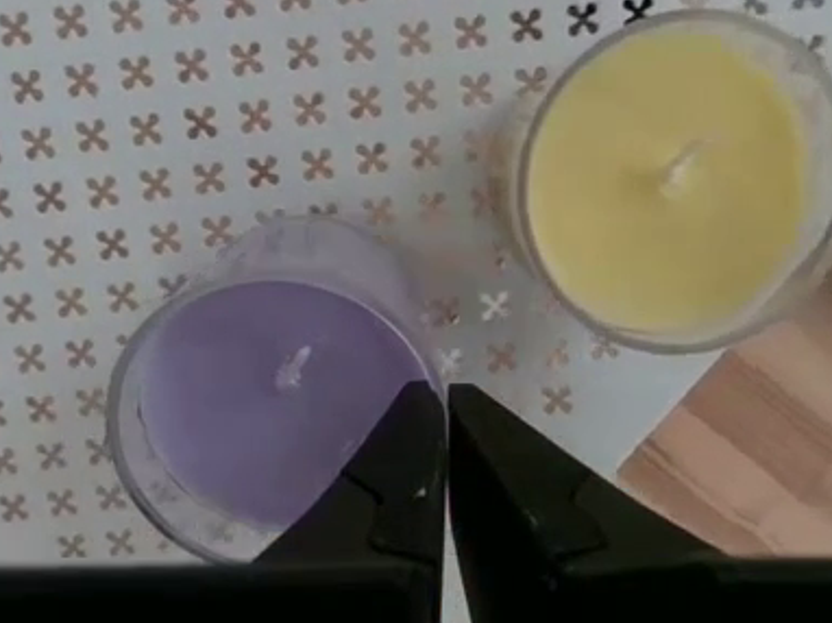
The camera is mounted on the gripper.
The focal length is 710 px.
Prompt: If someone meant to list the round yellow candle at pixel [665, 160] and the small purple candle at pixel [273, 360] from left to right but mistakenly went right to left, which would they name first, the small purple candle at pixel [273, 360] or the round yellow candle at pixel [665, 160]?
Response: the round yellow candle

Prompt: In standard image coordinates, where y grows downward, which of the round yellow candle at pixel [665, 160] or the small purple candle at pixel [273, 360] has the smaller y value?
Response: the round yellow candle

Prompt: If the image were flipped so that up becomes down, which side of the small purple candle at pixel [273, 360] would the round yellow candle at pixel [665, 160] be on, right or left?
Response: right

